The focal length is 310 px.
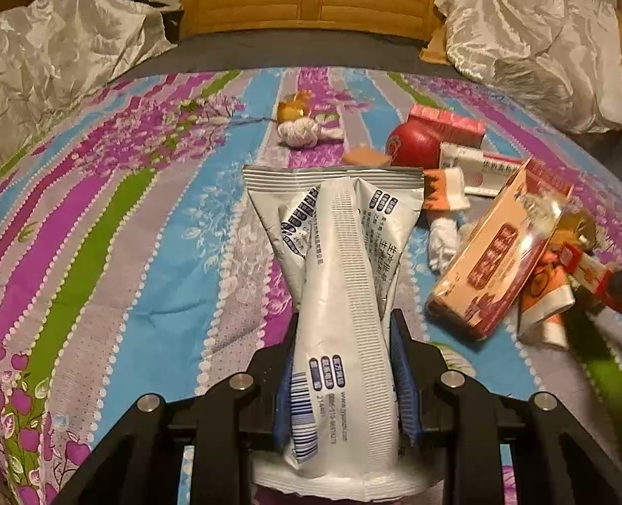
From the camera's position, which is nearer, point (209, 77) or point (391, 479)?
point (391, 479)

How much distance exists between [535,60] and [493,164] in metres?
1.168

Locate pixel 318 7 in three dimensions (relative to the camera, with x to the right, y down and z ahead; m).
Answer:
(-0.003, -1.297, 1.290)

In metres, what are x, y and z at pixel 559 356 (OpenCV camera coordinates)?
(0.193, 0.085, 0.180)

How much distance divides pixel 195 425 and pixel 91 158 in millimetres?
502

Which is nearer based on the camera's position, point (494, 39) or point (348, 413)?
point (348, 413)

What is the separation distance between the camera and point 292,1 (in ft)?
4.152

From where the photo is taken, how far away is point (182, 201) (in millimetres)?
309

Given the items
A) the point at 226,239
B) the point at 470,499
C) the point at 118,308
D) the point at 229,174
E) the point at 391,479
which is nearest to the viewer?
the point at 470,499

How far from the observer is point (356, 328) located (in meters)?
0.090

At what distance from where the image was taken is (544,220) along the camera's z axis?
0.197 meters

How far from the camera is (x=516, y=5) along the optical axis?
95.0 centimetres

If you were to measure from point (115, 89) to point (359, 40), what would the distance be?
1.035 m

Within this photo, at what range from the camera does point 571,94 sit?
845mm

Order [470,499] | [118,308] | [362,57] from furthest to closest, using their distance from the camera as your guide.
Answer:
[362,57] → [118,308] → [470,499]

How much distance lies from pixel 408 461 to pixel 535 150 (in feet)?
2.005

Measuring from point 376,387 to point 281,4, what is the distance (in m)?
1.814

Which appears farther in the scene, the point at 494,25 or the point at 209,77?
the point at 494,25

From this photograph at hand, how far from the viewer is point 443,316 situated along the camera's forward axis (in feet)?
0.699

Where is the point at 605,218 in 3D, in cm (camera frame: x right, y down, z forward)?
(43.8, -5.0, 31.0)

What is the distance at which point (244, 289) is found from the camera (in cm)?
23.1

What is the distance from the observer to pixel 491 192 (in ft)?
1.085

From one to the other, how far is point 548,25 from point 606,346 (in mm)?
1739
